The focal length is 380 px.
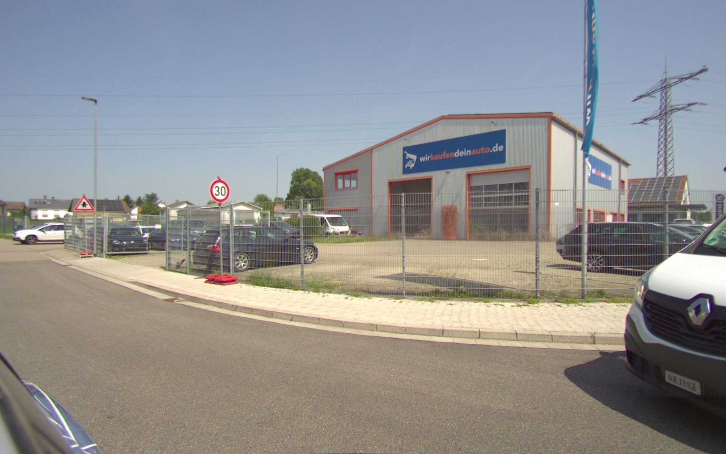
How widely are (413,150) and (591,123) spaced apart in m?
22.2

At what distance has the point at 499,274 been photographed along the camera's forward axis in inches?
409

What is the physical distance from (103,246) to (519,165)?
75.6 feet

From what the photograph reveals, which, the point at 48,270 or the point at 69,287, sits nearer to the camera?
the point at 69,287

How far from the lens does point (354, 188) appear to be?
32745 millimetres

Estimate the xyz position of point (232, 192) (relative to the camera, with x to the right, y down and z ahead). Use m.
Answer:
(-3.31, -0.86, 10.01)

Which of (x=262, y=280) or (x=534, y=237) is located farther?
(x=262, y=280)

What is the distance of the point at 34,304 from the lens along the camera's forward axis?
7.86 m

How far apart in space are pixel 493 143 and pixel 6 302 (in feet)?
77.2

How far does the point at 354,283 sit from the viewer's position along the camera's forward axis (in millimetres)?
9488

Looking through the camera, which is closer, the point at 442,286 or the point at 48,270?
the point at 442,286

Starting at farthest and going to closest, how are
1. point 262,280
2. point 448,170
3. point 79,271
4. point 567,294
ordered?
point 448,170 → point 79,271 → point 262,280 → point 567,294

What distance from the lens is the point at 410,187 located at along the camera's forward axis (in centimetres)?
3527

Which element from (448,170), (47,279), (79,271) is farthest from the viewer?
(448,170)

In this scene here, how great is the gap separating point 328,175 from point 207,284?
26.0 metres

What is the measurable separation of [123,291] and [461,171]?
2120 centimetres

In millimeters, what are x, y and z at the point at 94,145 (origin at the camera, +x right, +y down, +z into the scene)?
(-12879, -3807, 18510)

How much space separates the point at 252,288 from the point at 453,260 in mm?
8683

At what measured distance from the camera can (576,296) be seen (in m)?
7.54

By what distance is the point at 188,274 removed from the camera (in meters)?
11.7

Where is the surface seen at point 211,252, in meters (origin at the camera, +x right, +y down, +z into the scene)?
(-4.06, 0.73, 10.51)

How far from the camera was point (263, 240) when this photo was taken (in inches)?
366

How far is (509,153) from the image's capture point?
23.2 metres
